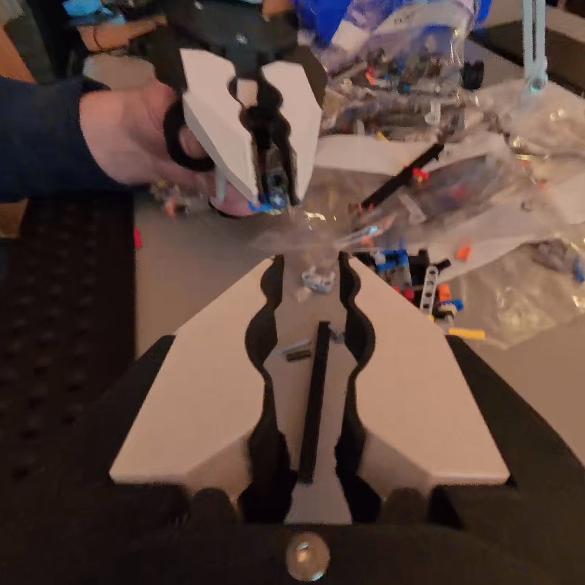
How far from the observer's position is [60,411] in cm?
22.6

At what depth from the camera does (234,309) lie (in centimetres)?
10.3

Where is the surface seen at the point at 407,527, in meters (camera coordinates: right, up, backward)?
(0.016, -0.033, -0.051)

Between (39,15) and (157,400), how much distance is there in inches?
58.97

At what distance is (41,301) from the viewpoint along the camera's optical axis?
288 millimetres

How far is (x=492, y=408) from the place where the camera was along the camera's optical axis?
7.2cm

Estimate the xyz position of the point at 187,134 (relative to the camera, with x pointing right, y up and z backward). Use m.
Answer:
(-0.055, 0.084, -0.205)

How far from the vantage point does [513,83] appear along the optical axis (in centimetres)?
43.4

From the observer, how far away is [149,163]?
12.76 inches

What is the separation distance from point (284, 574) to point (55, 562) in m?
0.032

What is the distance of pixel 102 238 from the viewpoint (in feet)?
1.084

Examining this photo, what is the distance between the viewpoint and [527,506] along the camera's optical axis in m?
0.057

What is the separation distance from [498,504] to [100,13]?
3.181 ft

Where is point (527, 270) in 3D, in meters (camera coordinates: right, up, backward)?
(0.173, 0.016, -0.267)

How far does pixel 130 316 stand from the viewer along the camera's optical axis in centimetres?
28.3
